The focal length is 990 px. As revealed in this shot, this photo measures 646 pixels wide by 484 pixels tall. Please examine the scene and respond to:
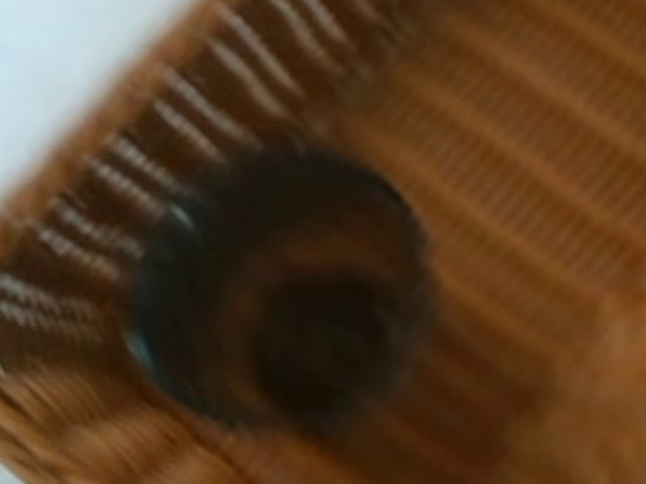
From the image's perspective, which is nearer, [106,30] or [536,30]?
[536,30]

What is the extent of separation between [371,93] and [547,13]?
6.6 centimetres

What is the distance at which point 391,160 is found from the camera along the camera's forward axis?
13.13 inches

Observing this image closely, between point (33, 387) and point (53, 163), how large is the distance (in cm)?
6.3

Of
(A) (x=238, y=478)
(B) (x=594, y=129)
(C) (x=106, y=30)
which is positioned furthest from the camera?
(C) (x=106, y=30)

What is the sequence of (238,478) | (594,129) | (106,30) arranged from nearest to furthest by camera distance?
(238,478)
(594,129)
(106,30)

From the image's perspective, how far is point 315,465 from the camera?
311mm

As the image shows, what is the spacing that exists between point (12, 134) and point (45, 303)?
87mm

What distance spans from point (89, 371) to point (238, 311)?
50 millimetres

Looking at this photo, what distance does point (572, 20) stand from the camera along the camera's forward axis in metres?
0.34

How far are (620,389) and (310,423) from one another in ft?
0.32

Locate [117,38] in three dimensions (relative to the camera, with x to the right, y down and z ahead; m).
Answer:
(-0.075, -0.074, 0.365)

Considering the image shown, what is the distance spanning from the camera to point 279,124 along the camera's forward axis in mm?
337

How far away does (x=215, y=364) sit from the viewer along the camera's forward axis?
0.32m

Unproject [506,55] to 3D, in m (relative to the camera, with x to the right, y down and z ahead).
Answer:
(0.062, -0.064, 0.338)

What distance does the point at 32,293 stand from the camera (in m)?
0.29

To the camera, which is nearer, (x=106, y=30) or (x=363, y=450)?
(x=363, y=450)

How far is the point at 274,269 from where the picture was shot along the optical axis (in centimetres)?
32.3

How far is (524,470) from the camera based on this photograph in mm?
290

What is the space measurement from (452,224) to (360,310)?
4.2 centimetres

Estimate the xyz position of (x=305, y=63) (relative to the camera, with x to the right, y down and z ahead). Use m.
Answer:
(-0.006, -0.059, 0.330)

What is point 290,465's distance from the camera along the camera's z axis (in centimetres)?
31.2

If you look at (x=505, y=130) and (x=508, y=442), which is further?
(x=505, y=130)
